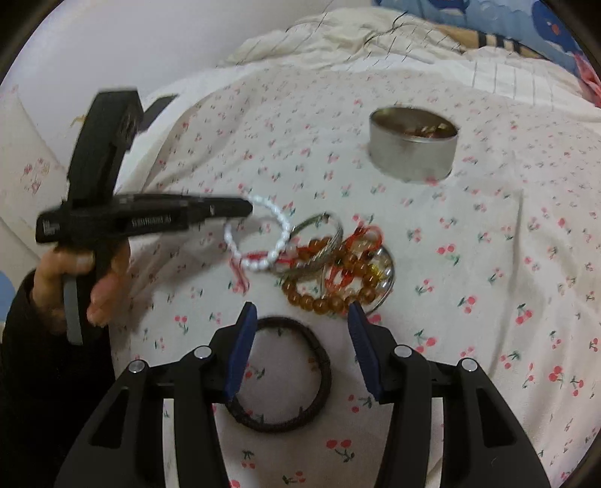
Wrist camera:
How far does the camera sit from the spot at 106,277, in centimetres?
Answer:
13.3 centimetres
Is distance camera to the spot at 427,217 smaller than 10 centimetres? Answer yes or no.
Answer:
no
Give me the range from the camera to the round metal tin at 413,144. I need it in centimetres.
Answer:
17.4 centimetres
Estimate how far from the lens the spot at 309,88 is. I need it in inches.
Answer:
18.6 inches
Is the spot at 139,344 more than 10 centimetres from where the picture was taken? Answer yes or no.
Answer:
yes
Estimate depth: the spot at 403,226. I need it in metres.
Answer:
0.175 metres
